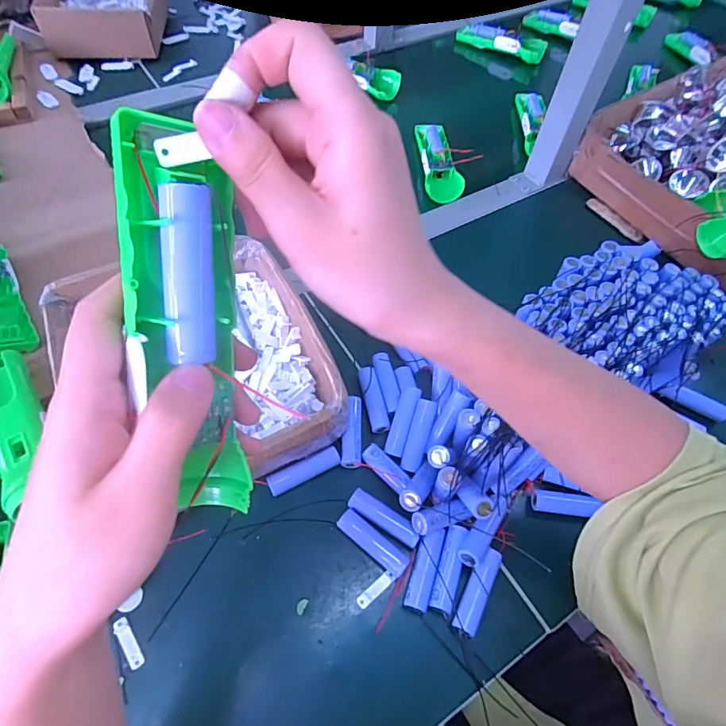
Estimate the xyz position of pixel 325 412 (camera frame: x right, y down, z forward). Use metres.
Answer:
(-0.030, 0.039, 0.368)

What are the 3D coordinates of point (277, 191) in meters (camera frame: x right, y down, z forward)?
(-0.031, -0.061, 0.166)

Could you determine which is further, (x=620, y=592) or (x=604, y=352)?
(x=604, y=352)

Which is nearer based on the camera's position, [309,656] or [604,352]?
[309,656]

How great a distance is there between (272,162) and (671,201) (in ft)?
1.886

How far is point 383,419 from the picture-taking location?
1.437ft

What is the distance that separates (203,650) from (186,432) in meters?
0.277

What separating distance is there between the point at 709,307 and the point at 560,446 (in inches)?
12.54

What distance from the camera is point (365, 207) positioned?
0.543ft

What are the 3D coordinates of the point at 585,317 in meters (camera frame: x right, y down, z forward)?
(0.214, -0.044, 0.446)

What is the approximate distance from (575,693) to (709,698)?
0.979 ft

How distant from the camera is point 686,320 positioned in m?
0.452

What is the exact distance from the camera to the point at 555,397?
0.771 ft

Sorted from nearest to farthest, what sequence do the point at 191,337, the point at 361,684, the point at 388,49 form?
the point at 191,337 → the point at 361,684 → the point at 388,49

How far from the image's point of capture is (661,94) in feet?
2.294

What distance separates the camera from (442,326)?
19.6 cm

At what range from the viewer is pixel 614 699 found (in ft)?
1.439

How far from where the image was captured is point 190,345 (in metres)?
0.177

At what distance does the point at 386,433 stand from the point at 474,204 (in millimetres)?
361

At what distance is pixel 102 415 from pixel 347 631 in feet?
0.937

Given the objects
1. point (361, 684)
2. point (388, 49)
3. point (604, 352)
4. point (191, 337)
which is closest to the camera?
point (191, 337)

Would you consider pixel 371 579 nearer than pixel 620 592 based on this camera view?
No

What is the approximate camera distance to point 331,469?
0.419 metres
